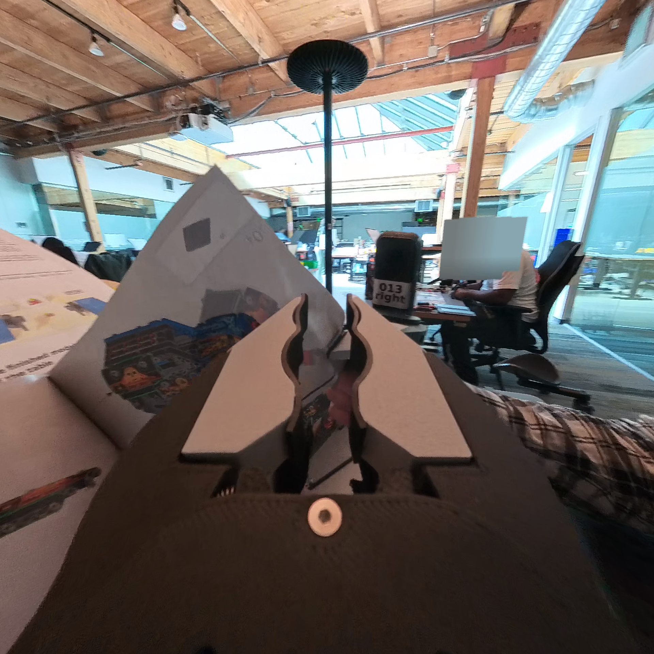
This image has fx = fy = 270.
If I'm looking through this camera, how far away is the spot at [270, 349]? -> About 9.6 centimeters.
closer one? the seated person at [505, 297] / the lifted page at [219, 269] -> The lifted page.
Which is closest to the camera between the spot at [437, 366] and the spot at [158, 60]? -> The spot at [437, 366].
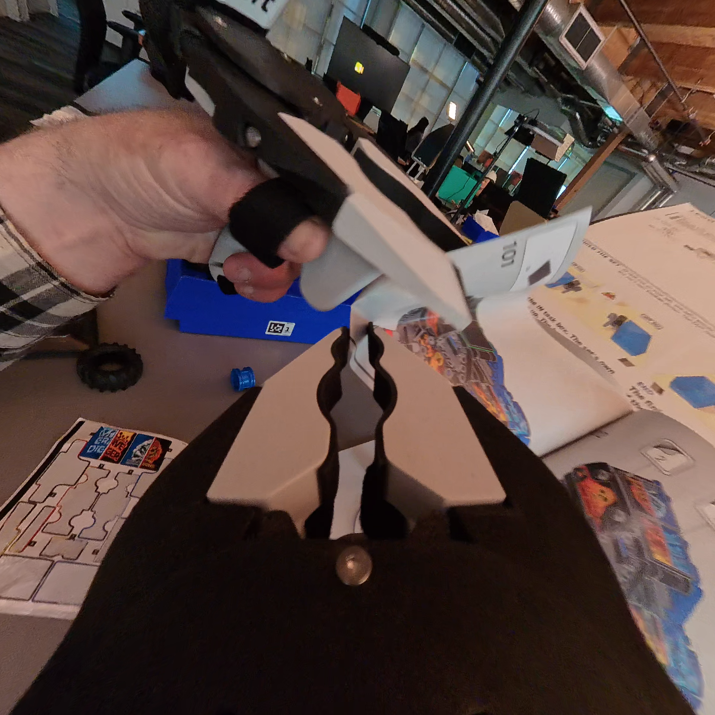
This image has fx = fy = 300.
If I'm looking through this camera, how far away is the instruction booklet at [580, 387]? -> About 21.3 centimeters.
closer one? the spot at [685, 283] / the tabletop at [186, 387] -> The spot at [685, 283].
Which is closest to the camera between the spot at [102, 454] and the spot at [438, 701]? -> The spot at [438, 701].
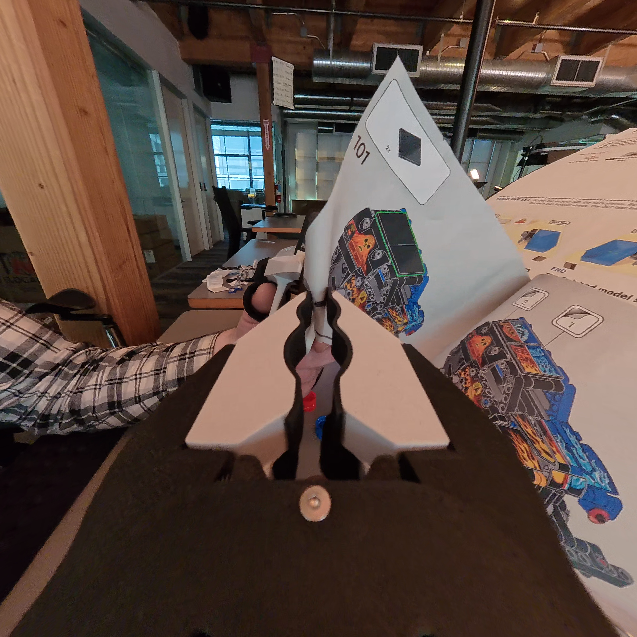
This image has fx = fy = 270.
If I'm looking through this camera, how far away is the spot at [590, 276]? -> About 19.7 centimeters.
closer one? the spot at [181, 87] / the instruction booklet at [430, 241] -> The instruction booklet at [430, 241].
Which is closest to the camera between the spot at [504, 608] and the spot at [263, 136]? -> The spot at [504, 608].
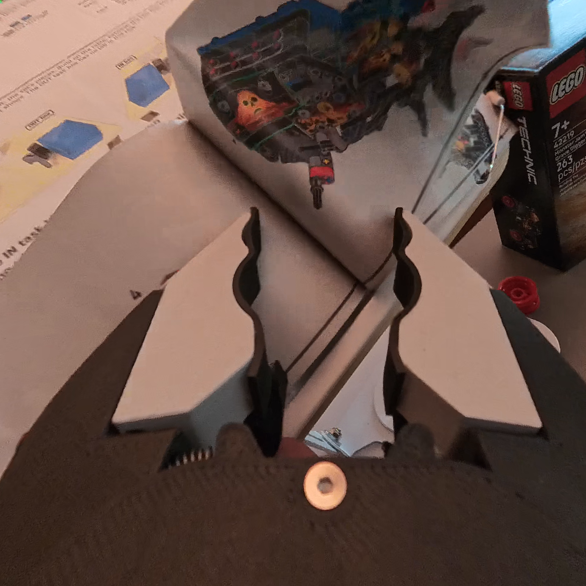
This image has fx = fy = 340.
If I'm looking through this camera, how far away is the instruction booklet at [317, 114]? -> About 14.0 centimeters.
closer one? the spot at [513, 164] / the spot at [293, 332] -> The spot at [293, 332].
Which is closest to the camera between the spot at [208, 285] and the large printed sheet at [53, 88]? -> The spot at [208, 285].
